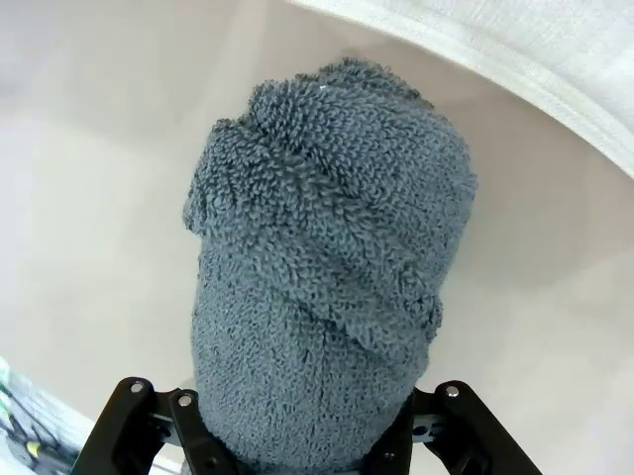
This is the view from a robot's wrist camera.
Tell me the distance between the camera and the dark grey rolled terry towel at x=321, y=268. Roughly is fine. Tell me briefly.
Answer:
Its depth is about 3 inches.
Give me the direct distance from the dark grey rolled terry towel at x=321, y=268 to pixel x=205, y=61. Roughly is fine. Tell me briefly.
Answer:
Straight line: 5 inches.
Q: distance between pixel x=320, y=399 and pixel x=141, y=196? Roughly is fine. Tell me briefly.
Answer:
It's about 6 inches.
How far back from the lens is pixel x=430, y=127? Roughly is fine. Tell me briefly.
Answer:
It's 3 inches away.
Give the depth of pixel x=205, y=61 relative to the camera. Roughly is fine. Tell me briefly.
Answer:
6 inches.
